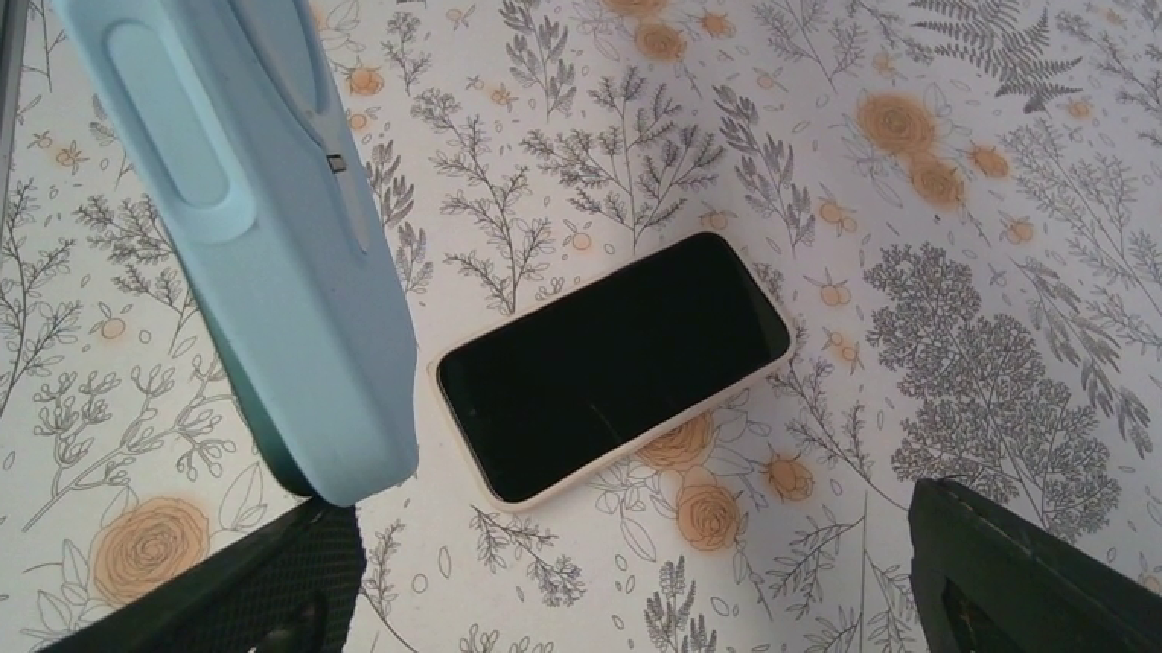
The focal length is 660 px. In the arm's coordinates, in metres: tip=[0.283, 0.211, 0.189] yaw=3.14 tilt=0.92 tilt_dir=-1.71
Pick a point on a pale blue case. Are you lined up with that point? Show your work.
Pale blue case: pixel (180, 2)
Where the gripper would land, going straight down: (567, 583)
Error right in the image ≈ -0.056 m
Error up in the image ≈ 0.045 m
Image right, in the arm's axes = (cos(yaw), sin(yaw)) = (cos(3.14), sin(3.14)) = (-1.000, 0.002)
Image up, in the arm's axes = (-sin(yaw), cos(yaw)) = (-0.002, -1.000)
Move = error right × image right + error up × image up = -0.056 × (-1.000, 0.002) + 0.045 × (-0.002, -1.000) = (0.056, -0.045) m
New position = tip + move = (0.283, 0.211) + (0.056, -0.045) = (0.339, 0.166) m
Distance to move = √(0.056² + (-0.045)²) = 0.072 m
Lined up (within 0.02 m)? 0.072 ≥ 0.02, so no
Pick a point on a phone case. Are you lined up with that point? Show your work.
Phone case: pixel (771, 367)
Where the gripper would land, going straight down: (567, 583)
Error right in the image ≈ 0.084 m
Error up in the image ≈ 0.088 m
Image right, in the arm's axes = (cos(yaw), sin(yaw)) = (cos(3.14), sin(3.14)) = (-1.000, 0.002)
Image up, in the arm's axes = (-sin(yaw), cos(yaw)) = (-0.002, -1.000)
Move = error right × image right + error up × image up = 0.084 × (-1.000, 0.002) + 0.088 × (-0.002, -1.000) = (-0.084, -0.088) m
New position = tip + move = (0.283, 0.211) + (-0.084, -0.088) = (0.199, 0.123) m
Distance to move = √((-0.084)² + (-0.088)²) = 0.122 m
Lined up (within 0.02 m)? 0.122 ≥ 0.02, so no
